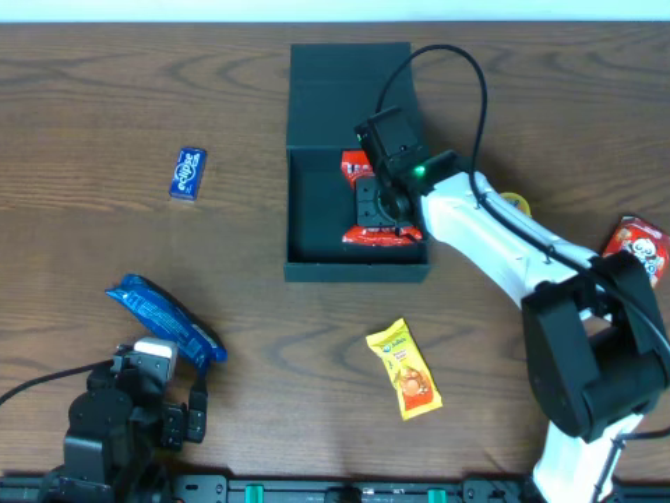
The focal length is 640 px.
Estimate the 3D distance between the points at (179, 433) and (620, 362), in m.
0.46
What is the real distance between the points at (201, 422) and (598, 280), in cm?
44.9
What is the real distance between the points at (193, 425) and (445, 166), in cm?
40.0
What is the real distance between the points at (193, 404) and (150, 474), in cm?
8.7
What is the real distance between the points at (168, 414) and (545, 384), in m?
0.40
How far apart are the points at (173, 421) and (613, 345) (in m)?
0.45
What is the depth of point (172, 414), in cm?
69.5
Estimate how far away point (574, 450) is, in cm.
55.2
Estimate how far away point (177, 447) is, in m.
0.72
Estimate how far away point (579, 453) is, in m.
0.54
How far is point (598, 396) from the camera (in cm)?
47.3
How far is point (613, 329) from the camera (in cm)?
51.4
